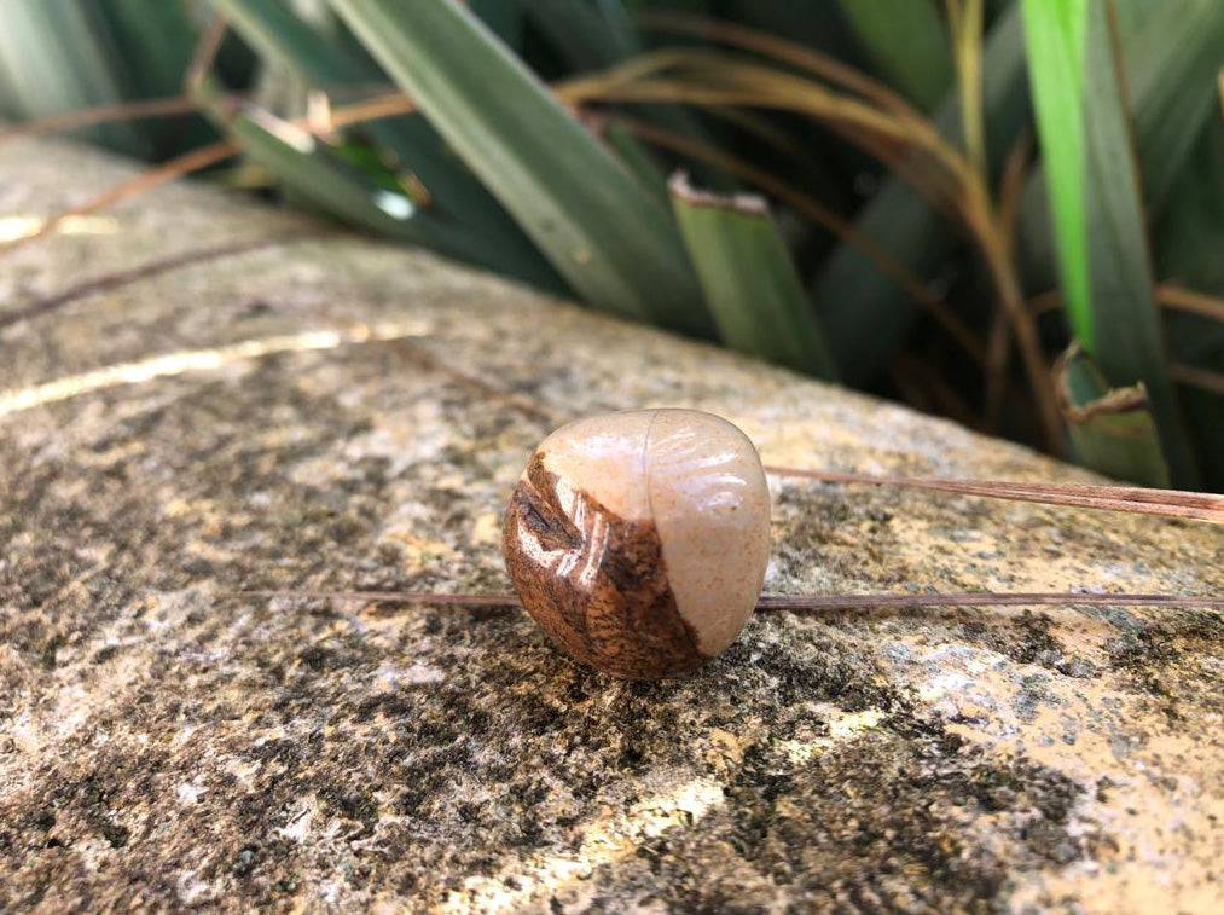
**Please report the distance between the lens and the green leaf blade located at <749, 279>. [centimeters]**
22.9 centimeters or so.

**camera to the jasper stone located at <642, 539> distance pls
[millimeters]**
Looks like 161 millimeters.

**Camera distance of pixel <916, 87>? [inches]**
10.2 inches, roughly.

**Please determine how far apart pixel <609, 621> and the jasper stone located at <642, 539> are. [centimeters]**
Around 0.9 centimeters.

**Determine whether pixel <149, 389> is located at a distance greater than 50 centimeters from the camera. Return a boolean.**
false

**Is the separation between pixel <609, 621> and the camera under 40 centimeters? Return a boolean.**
true

